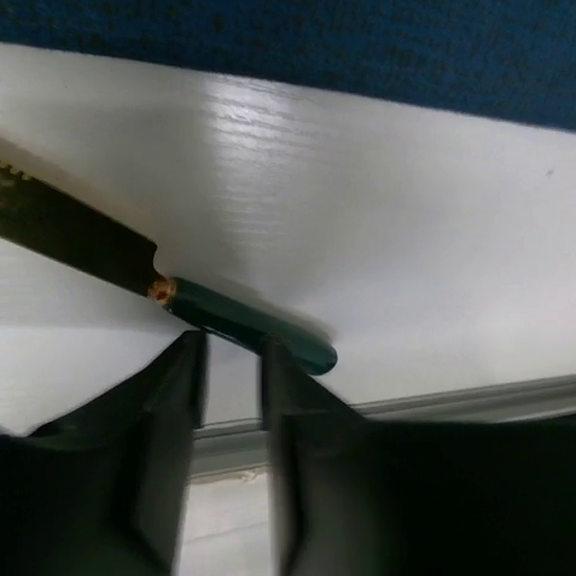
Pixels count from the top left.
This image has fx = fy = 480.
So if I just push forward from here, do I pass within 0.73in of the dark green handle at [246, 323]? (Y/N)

Y

